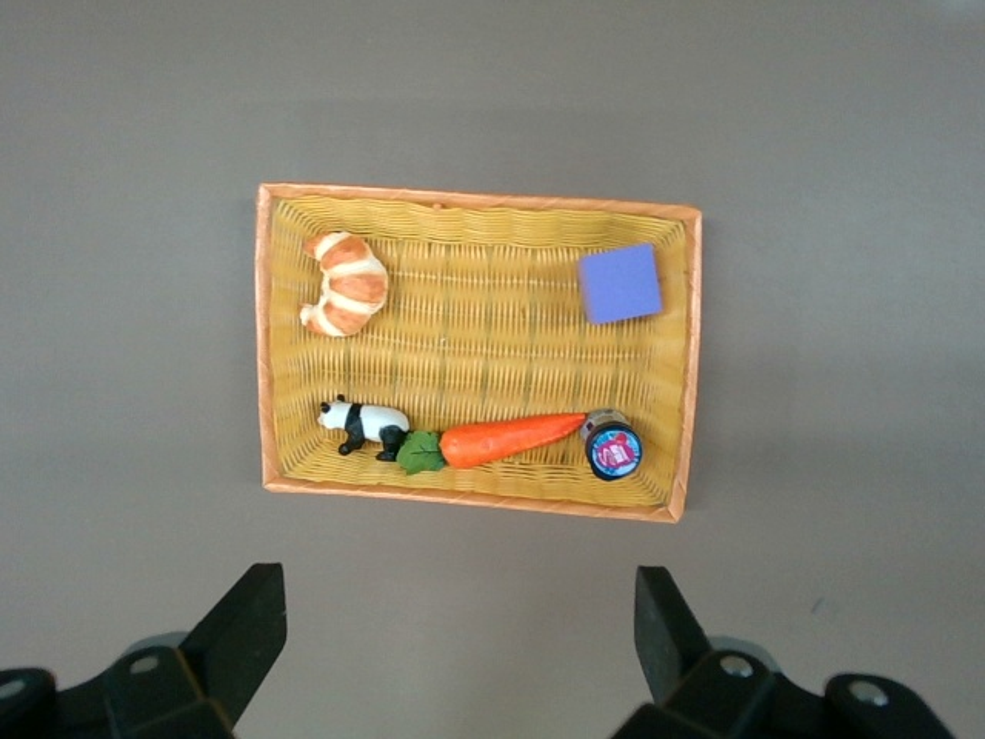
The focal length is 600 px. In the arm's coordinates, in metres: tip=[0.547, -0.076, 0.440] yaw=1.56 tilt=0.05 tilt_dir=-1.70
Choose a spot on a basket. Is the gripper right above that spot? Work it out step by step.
Basket: pixel (480, 337)
Going straight down, the gripper lands at: (510, 402)
Offset right in the image ≈ -0.028 m
Offset up in the image ≈ 0.065 m
Image right, in the arm's axes = (cos(yaw), sin(yaw)) = (cos(1.56), sin(1.56)) = (0.011, 1.000)
Image up, in the arm's axes = (-sin(yaw), cos(yaw)) = (-1.000, 0.011)
Move = offset right × image right + offset up × image up = -0.028 × (0.011, 1.000) + 0.065 × (-1.000, 0.011) = (-0.065, -0.027) m
New position = tip + move = (0.547, -0.076) + (-0.065, -0.027) = (0.482, -0.103) m
Length of the move = √((-0.065)² + (-0.027)²) = 0.070 m
Lined up (within 0.02 m)? 0.070 ≥ 0.02, so no
